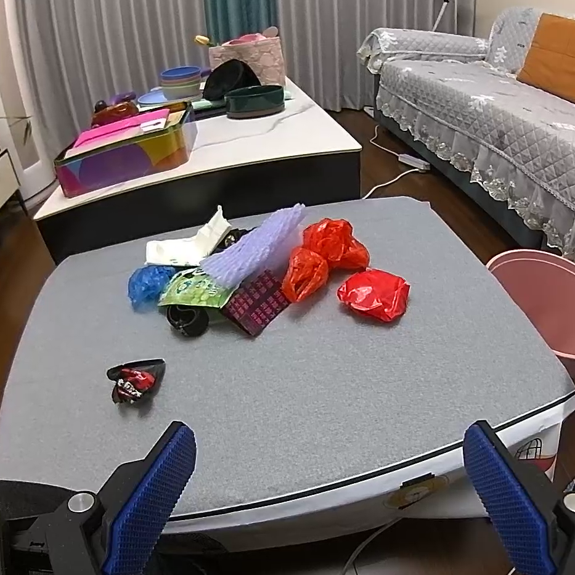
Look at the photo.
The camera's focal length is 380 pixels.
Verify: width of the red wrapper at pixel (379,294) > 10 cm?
Nope
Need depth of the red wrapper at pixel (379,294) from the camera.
About 43.4 cm
